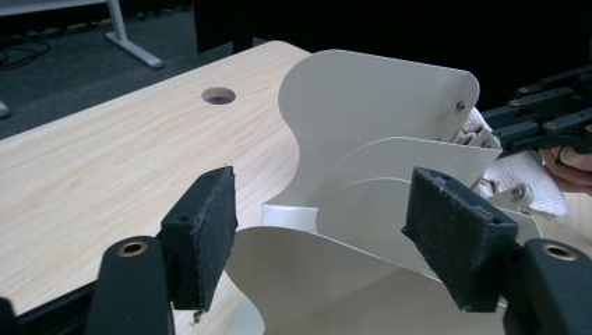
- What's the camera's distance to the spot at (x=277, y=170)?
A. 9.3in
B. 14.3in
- B.
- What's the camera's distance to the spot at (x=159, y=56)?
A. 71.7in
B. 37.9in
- A.
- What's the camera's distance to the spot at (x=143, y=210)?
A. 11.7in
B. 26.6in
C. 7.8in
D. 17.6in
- A.
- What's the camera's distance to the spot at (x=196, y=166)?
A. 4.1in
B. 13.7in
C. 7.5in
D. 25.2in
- B.
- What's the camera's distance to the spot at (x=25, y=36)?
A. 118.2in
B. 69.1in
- B.
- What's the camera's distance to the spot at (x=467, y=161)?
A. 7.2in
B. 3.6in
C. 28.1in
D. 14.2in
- A.
